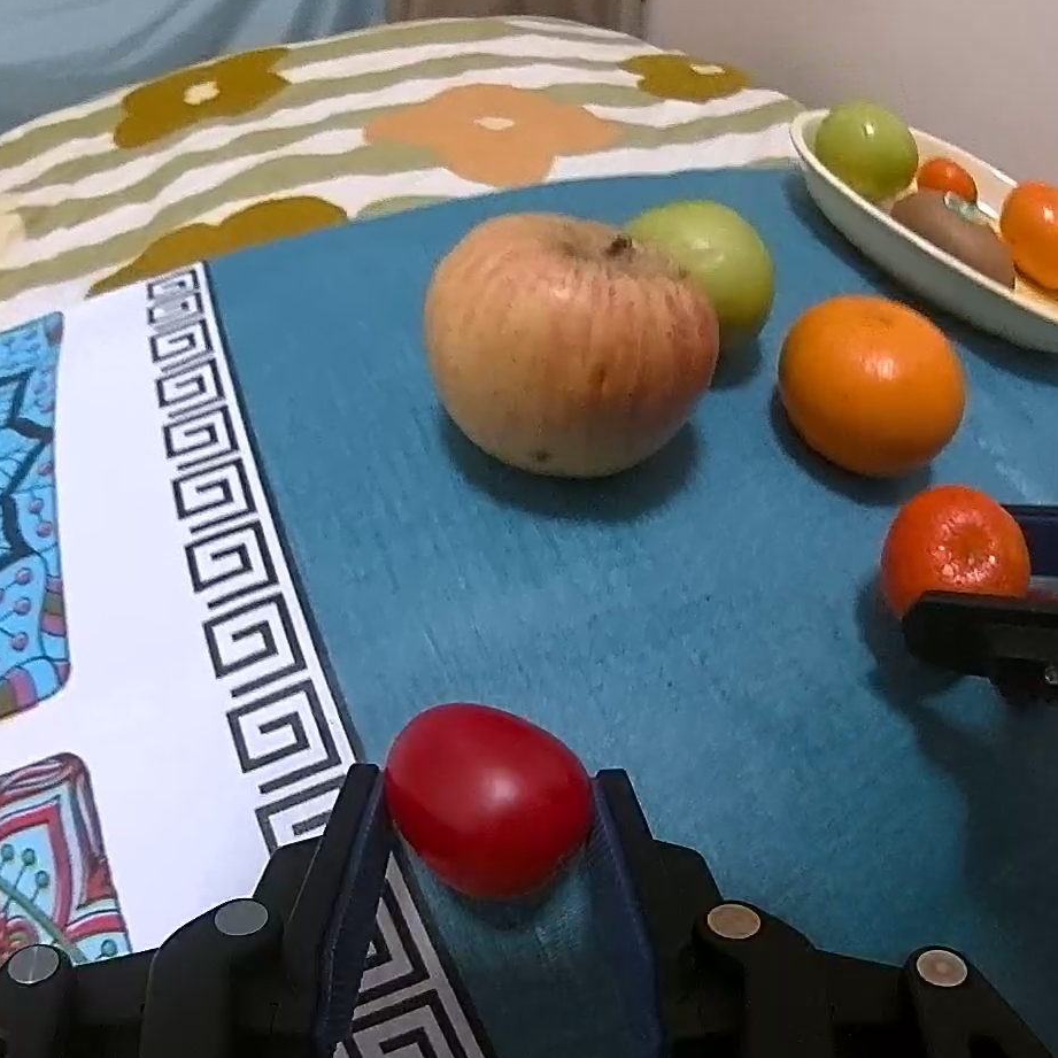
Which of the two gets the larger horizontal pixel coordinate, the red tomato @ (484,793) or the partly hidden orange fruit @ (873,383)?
the partly hidden orange fruit
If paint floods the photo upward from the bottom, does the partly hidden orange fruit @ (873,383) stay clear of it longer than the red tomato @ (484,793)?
yes
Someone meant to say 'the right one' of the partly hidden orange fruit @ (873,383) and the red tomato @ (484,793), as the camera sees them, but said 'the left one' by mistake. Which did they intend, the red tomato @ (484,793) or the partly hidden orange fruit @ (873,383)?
the partly hidden orange fruit
